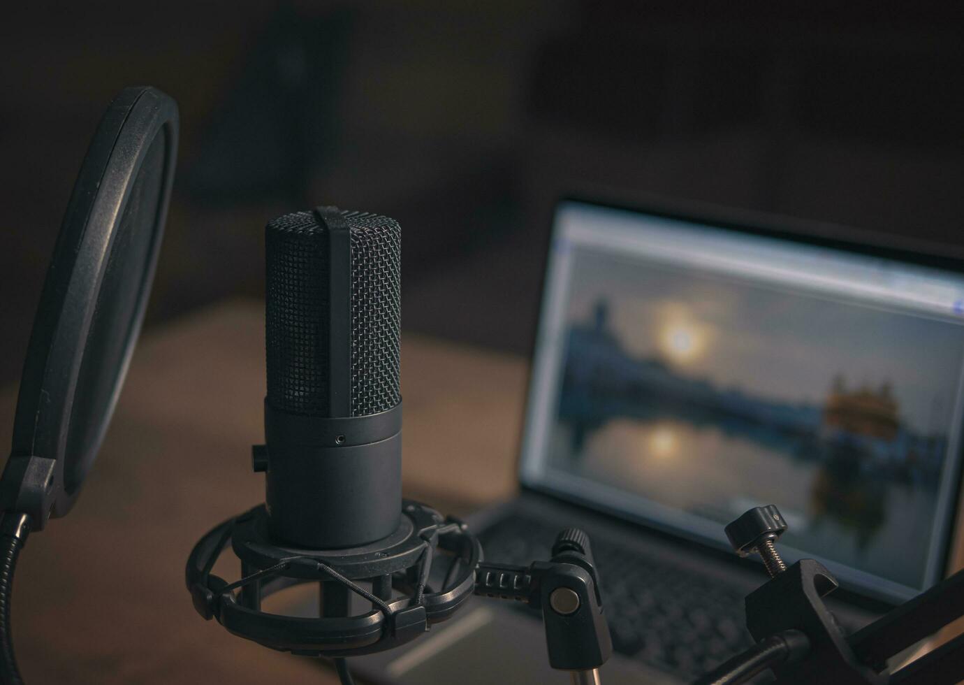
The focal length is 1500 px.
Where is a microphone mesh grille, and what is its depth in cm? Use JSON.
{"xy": [375, 312], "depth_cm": 55.4}
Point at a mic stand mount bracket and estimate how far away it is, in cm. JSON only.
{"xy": [337, 585], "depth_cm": 57.0}
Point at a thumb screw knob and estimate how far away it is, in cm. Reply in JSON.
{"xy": [758, 535], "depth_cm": 57.9}
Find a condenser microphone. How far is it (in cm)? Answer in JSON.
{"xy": [332, 378], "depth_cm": 55.2}
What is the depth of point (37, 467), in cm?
55.1
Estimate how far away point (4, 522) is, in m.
0.55
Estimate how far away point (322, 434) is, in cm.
56.0
